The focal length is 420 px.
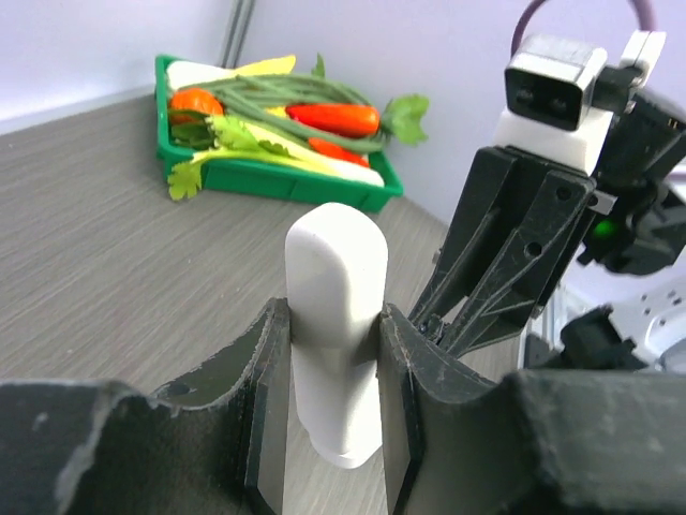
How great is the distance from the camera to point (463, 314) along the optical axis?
0.22 meters

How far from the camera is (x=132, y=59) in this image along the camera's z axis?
2.109ft

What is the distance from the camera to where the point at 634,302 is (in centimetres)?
48.7

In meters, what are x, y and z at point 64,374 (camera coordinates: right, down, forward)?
(-0.232, 0.096, 0.347)

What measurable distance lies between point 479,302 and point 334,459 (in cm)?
10.9

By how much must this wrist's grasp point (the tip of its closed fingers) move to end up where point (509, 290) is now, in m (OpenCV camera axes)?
(0.099, -0.001, 0.093)

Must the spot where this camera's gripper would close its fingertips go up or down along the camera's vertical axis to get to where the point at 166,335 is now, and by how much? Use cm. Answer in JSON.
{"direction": "down", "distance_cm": 5.5}

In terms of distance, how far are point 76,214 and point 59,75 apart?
23.1cm

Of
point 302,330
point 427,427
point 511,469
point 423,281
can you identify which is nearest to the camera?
point 511,469

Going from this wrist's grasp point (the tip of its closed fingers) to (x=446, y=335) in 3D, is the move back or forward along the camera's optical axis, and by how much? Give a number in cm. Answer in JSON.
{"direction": "forward", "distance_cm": 7.1}

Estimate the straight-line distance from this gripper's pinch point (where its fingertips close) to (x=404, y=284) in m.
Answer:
0.48

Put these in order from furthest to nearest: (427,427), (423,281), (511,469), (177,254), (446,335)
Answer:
(423,281)
(177,254)
(446,335)
(427,427)
(511,469)

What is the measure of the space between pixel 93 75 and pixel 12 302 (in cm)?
38.6

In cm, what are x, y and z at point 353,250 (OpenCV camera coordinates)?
(0.2, -0.2, 11.2)

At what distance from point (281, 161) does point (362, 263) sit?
487 millimetres

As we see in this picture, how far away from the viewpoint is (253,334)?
10.9 cm

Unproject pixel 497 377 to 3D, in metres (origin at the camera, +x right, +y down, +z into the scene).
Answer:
(0.210, 0.160, 0.572)

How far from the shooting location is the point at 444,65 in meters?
0.70

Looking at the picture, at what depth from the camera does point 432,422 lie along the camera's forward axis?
0.182ft

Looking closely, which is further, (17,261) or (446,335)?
(17,261)

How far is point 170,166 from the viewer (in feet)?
1.71

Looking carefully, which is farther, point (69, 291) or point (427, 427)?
point (69, 291)

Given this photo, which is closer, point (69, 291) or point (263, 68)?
point (69, 291)

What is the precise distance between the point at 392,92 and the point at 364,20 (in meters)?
0.13

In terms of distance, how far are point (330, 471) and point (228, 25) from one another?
0.79 m

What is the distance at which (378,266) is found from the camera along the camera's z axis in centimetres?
11.7

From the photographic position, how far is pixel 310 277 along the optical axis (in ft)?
0.38
